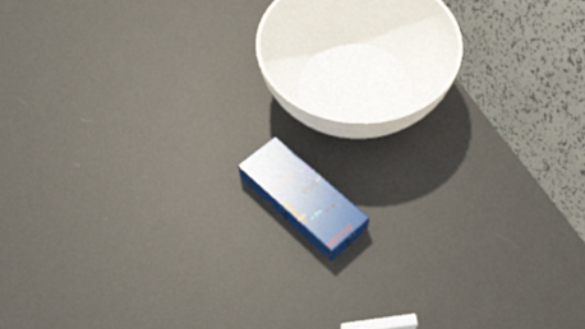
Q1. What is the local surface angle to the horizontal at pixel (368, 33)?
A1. Approx. 45 deg

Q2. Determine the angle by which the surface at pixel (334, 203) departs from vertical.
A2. Approx. 90 deg

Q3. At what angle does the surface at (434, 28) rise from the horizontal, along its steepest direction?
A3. Approx. 69 deg

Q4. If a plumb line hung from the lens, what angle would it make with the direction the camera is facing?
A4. Approx. 33 deg

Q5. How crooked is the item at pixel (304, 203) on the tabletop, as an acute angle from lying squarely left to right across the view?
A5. Approx. 47 deg

